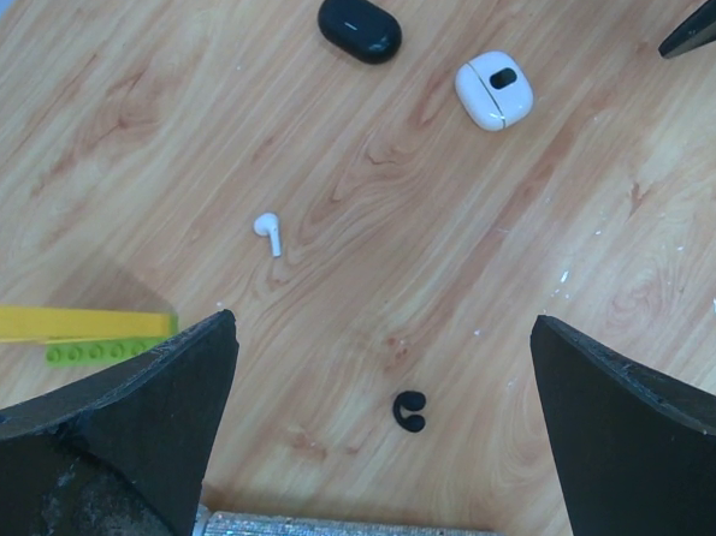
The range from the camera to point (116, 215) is 404 mm.
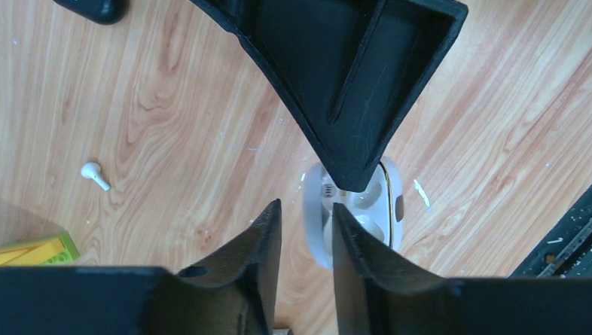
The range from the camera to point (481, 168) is 264 mm.
